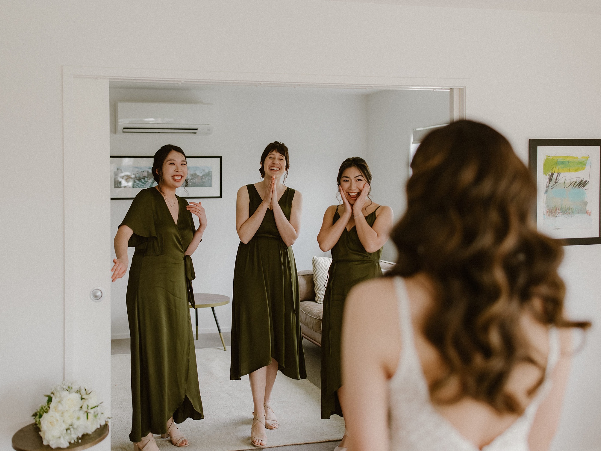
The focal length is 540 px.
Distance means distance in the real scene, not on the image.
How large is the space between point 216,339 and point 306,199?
1755 mm

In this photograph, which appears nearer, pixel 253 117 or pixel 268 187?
pixel 268 187

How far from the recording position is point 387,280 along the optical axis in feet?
2.92

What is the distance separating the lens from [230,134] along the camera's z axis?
221 inches

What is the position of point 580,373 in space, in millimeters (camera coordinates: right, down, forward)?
(1488, 789, 2895)

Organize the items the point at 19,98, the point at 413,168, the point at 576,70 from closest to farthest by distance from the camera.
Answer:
the point at 413,168 < the point at 19,98 < the point at 576,70

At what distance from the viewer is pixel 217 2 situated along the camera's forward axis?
243 centimetres

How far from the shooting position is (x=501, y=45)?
275 centimetres

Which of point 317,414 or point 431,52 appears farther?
point 317,414

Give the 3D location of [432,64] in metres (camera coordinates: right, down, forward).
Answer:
(0.65, -0.79, 2.66)

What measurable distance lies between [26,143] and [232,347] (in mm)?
1614

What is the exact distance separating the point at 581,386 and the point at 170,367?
7.18 feet

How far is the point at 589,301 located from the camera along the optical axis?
2898mm

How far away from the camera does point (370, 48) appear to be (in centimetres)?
260

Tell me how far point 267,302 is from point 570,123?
1.89 meters

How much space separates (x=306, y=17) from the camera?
2.52 m

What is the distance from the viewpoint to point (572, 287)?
9.43ft

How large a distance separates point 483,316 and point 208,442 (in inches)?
101

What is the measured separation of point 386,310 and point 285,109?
508 cm

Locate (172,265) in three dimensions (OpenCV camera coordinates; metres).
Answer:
(-0.68, 0.21, 2.86)

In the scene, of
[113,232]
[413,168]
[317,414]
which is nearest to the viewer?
[413,168]

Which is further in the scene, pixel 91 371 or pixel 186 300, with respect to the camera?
pixel 186 300

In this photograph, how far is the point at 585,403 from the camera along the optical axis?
2.91m
